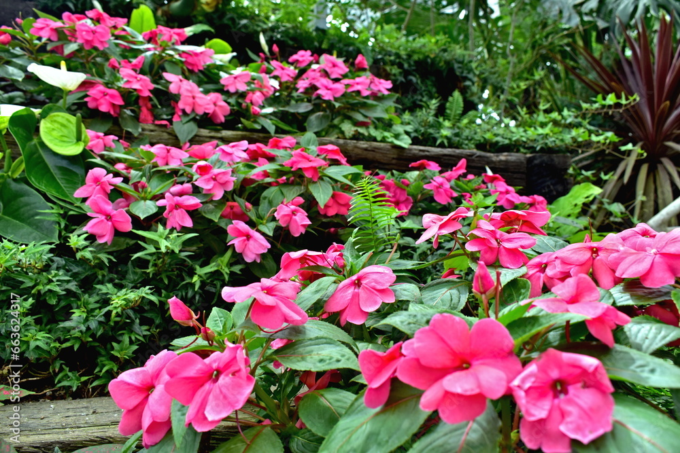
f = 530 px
Input: The wooden log at column 398, row 157 and the pink flower cluster at column 183, row 386: which one is nearer to the camera? Tell me briefly.
Output: the pink flower cluster
Input: Looking at this photo, is the green fern leaf at column 372, row 216 or the pink impatiens flower at column 459, row 366 farther from where the picture was taken? Answer in a sentence.
Output: I think the green fern leaf.
Input: Find the depth of the surface at column 247, row 21. A rough figure will do. Answer in a sentence.
Output: The surface at column 247, row 21 sits about 143 cm away.
Input: Estimate the camera's range to the surface at column 274, row 22. A rough figure will do. Tell me briefly.
Output: Looks like 148 cm.
Input: So which is further, the surface at column 308, row 39 or the surface at column 416, row 364? Answer in a sentence.
Output: The surface at column 308, row 39 is the farther one.
Input: what is distance between the green fern leaf at column 372, row 216 and the pink impatiens flower at column 459, row 366
A rough figure will do. Tell me briefly.
Output: Best guess: 31 cm.
